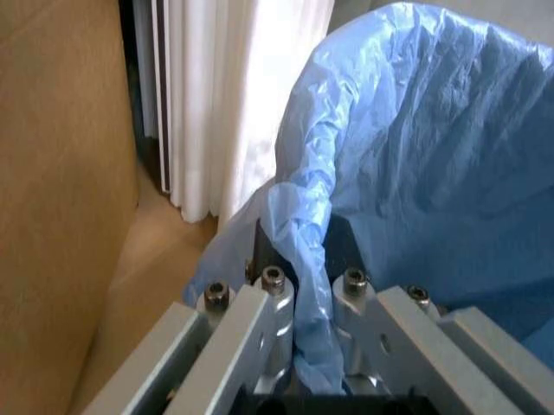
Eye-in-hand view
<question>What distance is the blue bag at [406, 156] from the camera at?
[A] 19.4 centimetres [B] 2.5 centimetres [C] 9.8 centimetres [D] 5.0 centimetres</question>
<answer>[A]</answer>
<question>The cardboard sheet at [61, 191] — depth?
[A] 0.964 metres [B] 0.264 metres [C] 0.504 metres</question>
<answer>[B]</answer>
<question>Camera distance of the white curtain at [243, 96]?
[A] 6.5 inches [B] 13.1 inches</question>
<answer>[B]</answer>
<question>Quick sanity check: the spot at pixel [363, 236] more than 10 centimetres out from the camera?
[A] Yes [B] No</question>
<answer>[A]</answer>
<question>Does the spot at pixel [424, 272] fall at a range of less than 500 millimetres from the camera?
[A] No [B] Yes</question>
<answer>[B]</answer>
